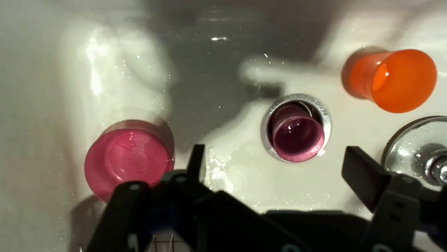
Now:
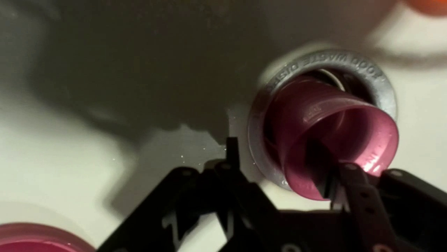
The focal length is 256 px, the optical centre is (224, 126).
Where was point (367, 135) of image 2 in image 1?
[313, 137]
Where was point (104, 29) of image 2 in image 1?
[223, 57]
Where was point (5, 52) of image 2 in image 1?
[183, 52]
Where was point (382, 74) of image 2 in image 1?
[327, 113]
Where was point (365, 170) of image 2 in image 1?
[308, 152]
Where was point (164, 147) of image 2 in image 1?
[225, 112]
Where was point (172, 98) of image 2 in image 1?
[237, 93]
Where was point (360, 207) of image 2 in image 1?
on the gripper
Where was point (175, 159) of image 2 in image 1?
[227, 119]
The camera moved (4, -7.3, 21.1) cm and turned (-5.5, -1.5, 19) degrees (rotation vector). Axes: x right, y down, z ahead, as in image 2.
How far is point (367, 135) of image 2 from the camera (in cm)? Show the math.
In image 1: (313, 137)
Lens distortion: small
Without the rotation = (313, 137) rotated by (5.5, 1.5, -19) degrees = (316, 82)
Shift in y = 82 − 135 = -53 px
Pixels from centre = 82 − 126 = -44 px
Depth = (focal length × move down − pixels from centre × move ahead) / shift = (256 × (-7.3) − (-44) × 21.1) / (-53) = (-1868.8 − (-928.4)) / (-53) = -940.4 / (-53) = 17.7 cm
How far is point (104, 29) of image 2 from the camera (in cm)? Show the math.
In image 1: (223, 57)
Lens distortion: small
Without the rotation = (223, 57) rotated by (5.5, 1.5, -19) degrees = (202, 34)
Shift in x = 202 − 104 = 98 px
Pixels from centre = 202 − 224 = -22 px
Depth = (focal length × move right − pixels from centre × move ahead) / shift = (256 × 4 − (-22) × 21.1) / 98 = (1024 − (-464.2)) / 98 = 1488.2 / 98 = 15.2 cm
